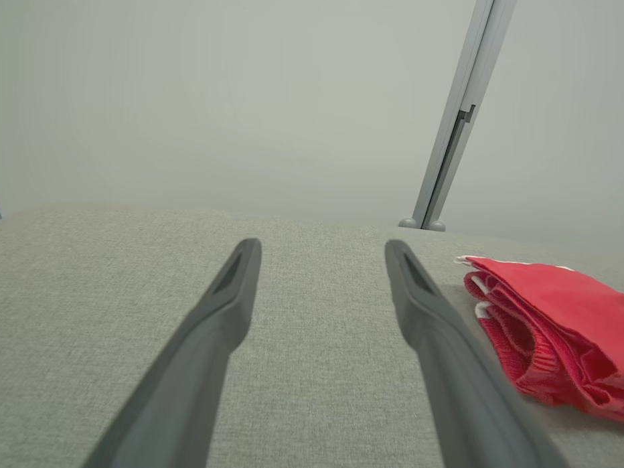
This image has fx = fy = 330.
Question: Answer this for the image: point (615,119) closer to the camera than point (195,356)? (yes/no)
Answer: No

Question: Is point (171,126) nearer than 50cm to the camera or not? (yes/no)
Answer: No

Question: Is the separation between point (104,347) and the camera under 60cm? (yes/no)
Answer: Yes

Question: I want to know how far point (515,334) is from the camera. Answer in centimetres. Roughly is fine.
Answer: 24cm

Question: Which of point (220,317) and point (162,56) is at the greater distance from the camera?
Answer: Point (162,56)

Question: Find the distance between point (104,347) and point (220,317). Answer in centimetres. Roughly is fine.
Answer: 21cm

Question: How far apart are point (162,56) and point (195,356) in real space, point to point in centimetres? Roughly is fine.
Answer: 69cm

